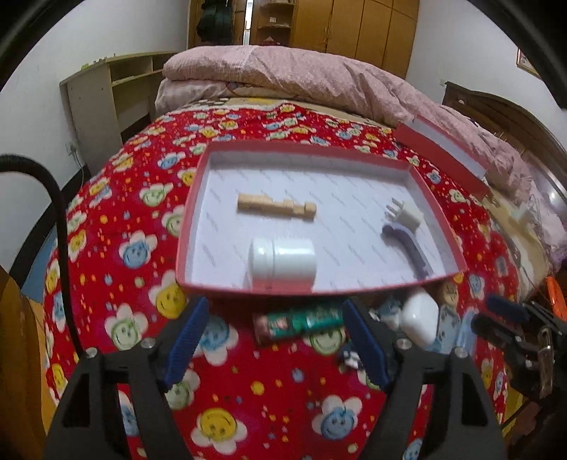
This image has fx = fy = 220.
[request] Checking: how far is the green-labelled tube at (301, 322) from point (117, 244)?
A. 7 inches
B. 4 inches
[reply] A. 7 inches
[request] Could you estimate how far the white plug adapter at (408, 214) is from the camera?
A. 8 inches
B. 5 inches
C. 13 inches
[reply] A. 8 inches
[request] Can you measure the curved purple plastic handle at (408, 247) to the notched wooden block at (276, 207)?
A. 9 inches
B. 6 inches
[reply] B. 6 inches
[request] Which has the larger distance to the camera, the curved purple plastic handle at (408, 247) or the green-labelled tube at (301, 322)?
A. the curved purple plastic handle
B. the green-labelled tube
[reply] A. the curved purple plastic handle
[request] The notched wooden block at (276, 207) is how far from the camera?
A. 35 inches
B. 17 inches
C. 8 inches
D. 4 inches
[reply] C. 8 inches
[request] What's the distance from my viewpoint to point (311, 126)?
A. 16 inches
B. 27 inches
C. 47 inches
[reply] A. 16 inches
